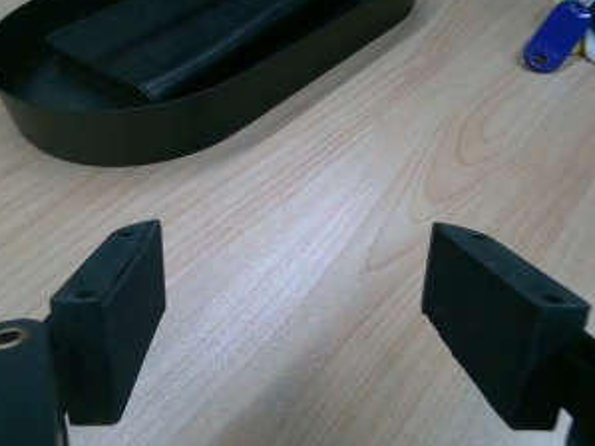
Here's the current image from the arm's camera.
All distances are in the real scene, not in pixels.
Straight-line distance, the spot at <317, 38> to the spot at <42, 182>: 15.1 centimetres.
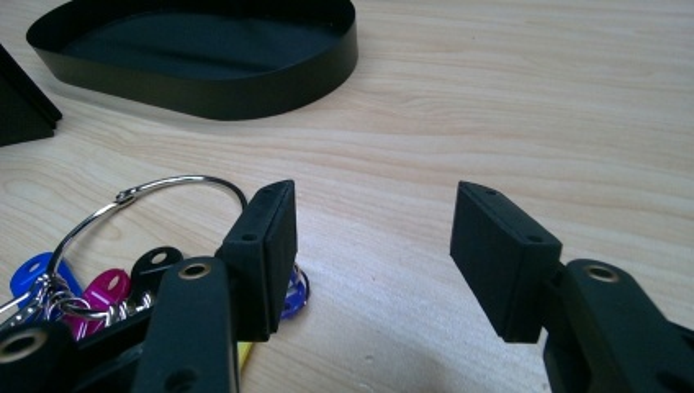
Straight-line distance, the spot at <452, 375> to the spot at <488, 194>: 6.7 centimetres.
